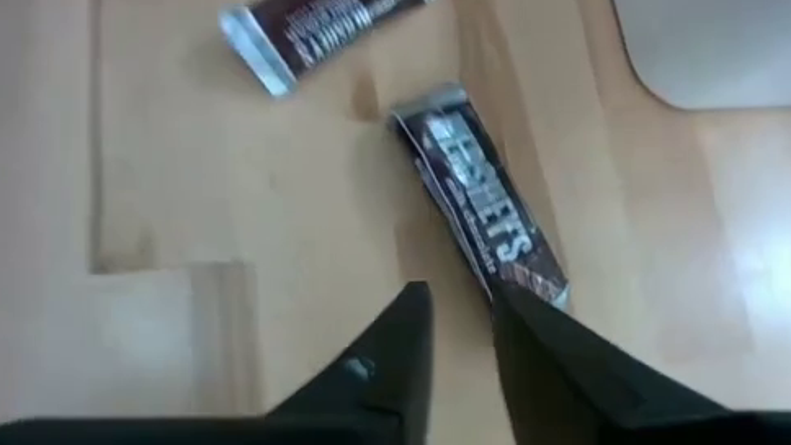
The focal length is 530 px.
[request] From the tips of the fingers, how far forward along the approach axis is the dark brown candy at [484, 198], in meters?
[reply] Roughly 0.064 m.
